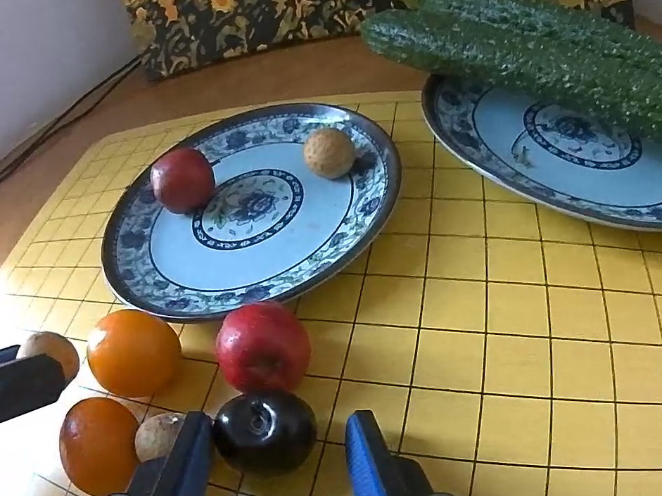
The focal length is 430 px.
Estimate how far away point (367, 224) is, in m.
0.165
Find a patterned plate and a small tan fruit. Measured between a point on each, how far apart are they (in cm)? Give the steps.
Patterned plate: at (278, 227), depth: about 18.9 cm
Small tan fruit: at (328, 151), depth: about 18.3 cm
Gap in the image plane: about 4.1 cm
Depth gap = 18.9 - 18.3 = 0.6 cm
Straight-line distance = sqrt(gap in the image plane^2 + depth gap^2) = sqrt(4.1^2 + 0.6^2) = 4.1 cm
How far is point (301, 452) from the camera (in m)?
0.113
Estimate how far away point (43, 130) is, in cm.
44.3
